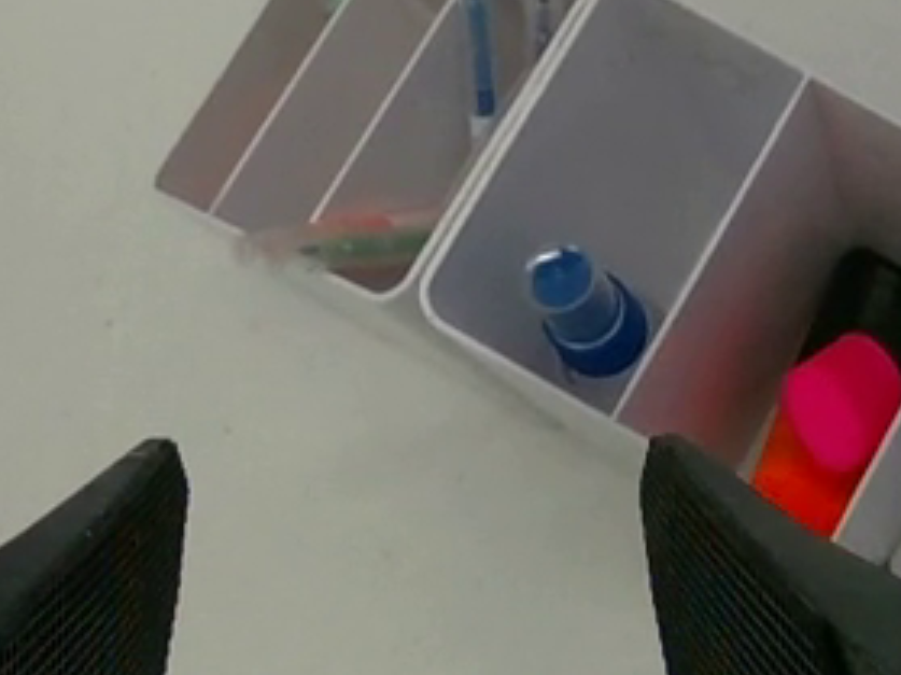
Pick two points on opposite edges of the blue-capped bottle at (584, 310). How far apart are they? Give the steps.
Actual span ≈ 2.2 cm
Edges: (546, 335), (625, 285)
Span in pixels = √((625 − 546)² + (335 − 285)²) = 93 px
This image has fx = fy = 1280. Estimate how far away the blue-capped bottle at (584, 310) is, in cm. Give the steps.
Distance = focal length × actual span ÷ span in pixels = 1280 × 2.2 ÷ 93 = 30.3 cm
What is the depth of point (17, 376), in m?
0.506
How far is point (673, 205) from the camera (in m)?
0.332
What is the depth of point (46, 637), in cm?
9.6
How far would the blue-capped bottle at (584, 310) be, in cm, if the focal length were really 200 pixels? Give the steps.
Distance = focal length × actual span ÷ span in pixels = 200 × 2.2 ÷ 93 = 4.7 cm
